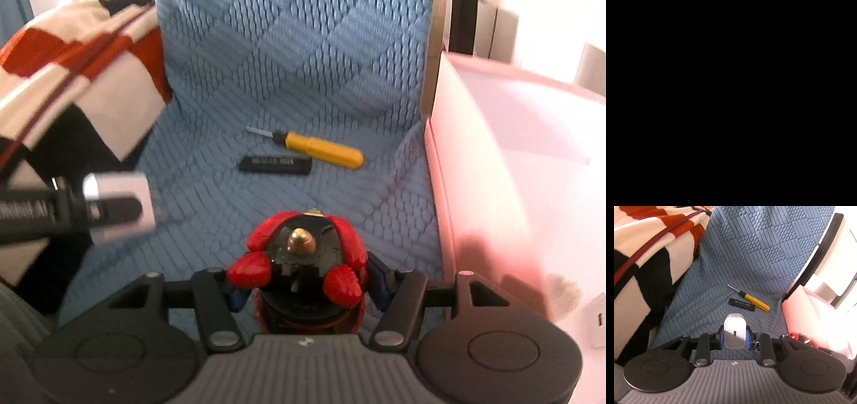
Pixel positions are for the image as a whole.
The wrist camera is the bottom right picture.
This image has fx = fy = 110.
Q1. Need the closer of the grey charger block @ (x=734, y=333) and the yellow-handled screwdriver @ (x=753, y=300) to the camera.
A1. That's the grey charger block.

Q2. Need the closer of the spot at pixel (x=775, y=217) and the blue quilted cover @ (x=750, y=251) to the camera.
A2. That's the spot at pixel (x=775, y=217).

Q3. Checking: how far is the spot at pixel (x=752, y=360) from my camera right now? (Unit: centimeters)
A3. 6.2 cm, roughly.

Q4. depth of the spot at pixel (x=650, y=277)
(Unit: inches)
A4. Approximately 6.1 in.

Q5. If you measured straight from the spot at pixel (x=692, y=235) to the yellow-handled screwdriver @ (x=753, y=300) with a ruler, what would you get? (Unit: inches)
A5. About 10.5 in apart.

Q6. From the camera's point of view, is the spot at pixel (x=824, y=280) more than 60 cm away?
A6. Nope

